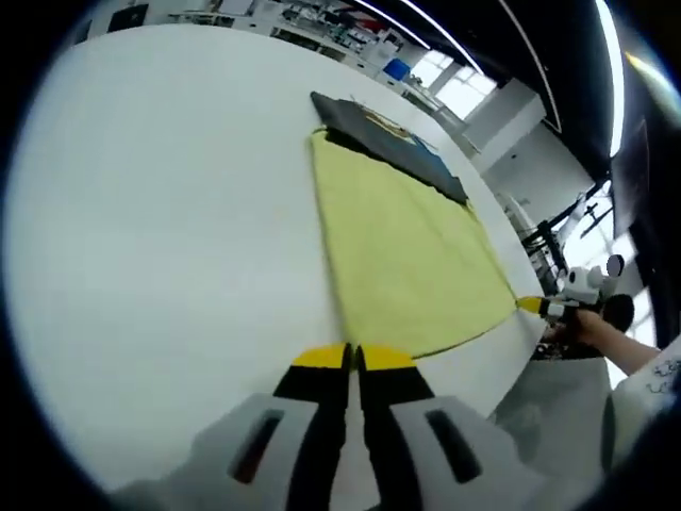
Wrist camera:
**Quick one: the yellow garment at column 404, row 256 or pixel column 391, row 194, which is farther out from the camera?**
pixel column 391, row 194

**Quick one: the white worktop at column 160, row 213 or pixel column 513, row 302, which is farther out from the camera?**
pixel column 513, row 302

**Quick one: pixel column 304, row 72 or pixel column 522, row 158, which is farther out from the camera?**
pixel column 522, row 158

